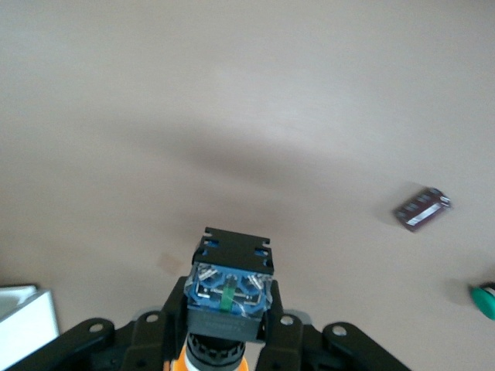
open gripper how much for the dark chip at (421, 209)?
3.5 centimetres
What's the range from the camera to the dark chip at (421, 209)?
33.4 centimetres
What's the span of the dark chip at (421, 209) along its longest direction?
5.7 centimetres
